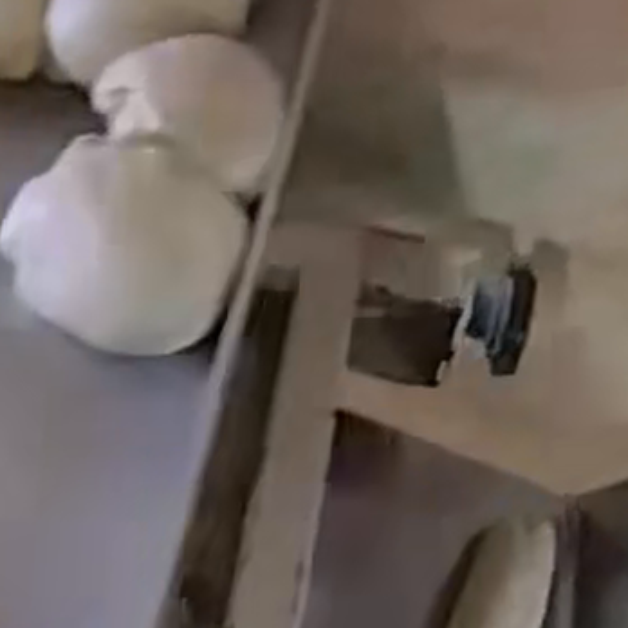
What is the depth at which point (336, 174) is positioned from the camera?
0.865 meters

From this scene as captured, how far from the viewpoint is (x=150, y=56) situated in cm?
52.9

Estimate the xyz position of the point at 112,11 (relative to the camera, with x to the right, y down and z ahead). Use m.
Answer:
(-0.083, -0.124, 0.562)

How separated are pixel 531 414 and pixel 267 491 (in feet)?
1.623

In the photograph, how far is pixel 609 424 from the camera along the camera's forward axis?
42.53 inches

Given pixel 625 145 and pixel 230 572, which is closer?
pixel 230 572

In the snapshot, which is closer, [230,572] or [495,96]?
[230,572]

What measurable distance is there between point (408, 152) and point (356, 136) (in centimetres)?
3.4

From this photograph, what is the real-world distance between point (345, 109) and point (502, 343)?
6.56 inches

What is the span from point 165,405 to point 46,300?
0.060 meters

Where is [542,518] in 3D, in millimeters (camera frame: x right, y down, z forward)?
(141, 126, 880)

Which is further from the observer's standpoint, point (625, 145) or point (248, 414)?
point (625, 145)

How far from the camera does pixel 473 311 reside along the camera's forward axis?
0.806 meters

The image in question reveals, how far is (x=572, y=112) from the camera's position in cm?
84.5

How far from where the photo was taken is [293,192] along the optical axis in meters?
0.881

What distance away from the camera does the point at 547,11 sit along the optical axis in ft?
2.564

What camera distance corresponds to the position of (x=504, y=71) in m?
0.825

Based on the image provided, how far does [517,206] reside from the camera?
92.1 centimetres

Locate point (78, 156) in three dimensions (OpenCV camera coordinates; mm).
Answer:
(-86, -58, 502)

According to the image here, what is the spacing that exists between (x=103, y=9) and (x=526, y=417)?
630mm

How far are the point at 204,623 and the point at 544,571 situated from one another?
289mm
